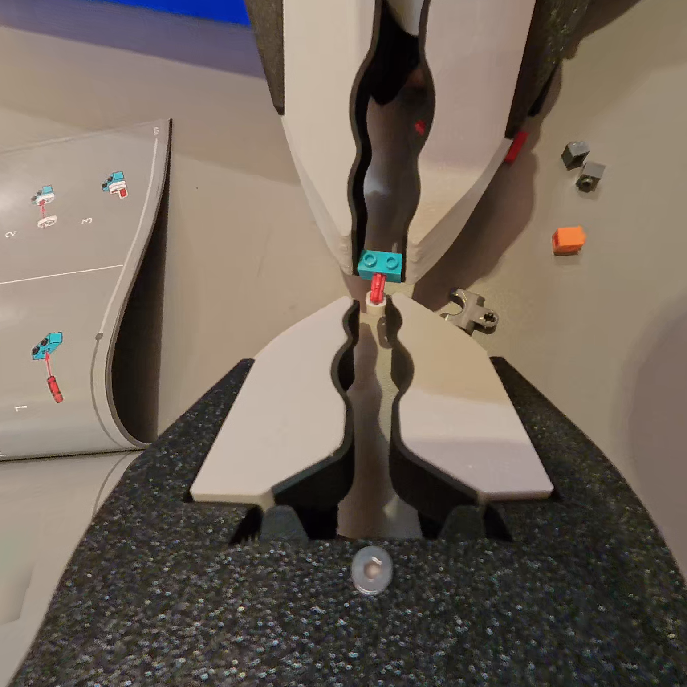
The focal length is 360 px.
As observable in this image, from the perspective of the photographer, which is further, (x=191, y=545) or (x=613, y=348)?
(x=613, y=348)

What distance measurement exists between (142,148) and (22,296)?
0.317ft

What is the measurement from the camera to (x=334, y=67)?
0.327 ft

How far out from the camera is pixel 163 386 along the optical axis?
0.596ft

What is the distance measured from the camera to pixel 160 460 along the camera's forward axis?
0.074 metres

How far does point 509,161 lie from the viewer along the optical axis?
157 millimetres

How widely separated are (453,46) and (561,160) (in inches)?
3.81

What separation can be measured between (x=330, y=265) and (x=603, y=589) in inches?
5.86

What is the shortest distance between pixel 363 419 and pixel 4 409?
147mm

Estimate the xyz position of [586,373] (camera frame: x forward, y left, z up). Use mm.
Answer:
(139, -100, -12)

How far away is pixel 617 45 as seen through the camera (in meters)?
0.156

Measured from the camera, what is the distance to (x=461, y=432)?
7.4 centimetres

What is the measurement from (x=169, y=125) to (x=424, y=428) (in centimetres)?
22.3

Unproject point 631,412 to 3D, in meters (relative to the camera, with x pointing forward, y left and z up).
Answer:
(0.133, -0.114, -0.027)

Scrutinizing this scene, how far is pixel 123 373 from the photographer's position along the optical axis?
0.615ft

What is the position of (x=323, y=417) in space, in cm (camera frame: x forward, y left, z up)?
(8.0, 0.4, -1.6)

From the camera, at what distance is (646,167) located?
5.70 inches

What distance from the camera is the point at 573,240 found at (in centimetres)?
14.0

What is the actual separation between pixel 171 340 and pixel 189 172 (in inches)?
3.62

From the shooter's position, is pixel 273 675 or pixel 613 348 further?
pixel 613 348
